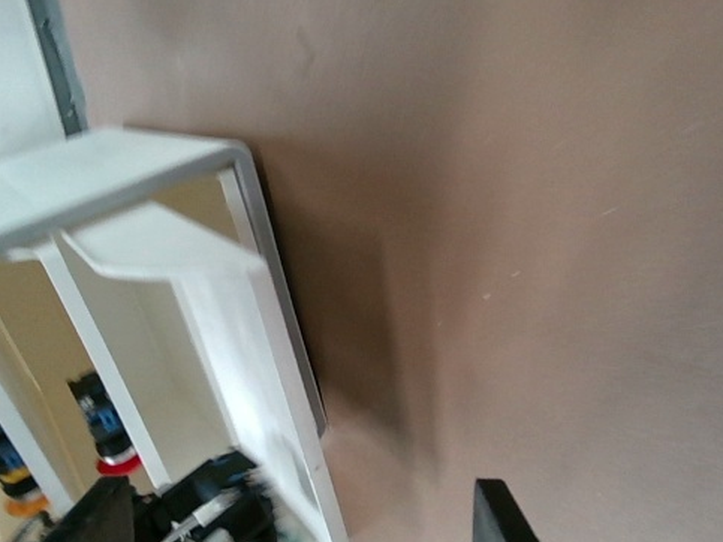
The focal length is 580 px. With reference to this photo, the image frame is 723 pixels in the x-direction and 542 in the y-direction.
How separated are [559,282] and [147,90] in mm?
466

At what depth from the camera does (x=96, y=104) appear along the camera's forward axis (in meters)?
0.725

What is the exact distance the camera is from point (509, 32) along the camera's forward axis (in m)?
0.224

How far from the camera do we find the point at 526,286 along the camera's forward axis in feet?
0.883

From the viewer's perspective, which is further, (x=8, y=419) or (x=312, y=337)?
(x=312, y=337)

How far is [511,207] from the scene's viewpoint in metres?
0.257

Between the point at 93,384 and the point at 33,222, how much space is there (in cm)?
12.2

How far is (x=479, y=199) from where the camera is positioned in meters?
0.270

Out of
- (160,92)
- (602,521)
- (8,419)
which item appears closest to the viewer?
(602,521)

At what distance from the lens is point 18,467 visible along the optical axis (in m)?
0.387

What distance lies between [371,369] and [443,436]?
73 millimetres

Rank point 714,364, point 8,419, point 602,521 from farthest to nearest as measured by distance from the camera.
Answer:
1. point 8,419
2. point 602,521
3. point 714,364

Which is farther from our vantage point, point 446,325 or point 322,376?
point 322,376

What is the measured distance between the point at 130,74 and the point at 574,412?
0.524m

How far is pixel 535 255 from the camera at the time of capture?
0.257 meters

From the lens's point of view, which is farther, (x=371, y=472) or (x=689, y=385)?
(x=371, y=472)

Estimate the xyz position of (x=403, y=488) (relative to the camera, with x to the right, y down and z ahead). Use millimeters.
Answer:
(33, 174, 459)

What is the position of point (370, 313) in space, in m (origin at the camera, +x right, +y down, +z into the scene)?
(0.006, 0.029, 0.393)

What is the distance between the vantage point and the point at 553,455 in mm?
300

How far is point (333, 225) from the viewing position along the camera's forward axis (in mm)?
387

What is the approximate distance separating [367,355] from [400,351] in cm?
4.6

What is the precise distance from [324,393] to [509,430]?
8.88 inches

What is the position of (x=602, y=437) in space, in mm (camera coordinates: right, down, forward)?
(110, 77, 267)
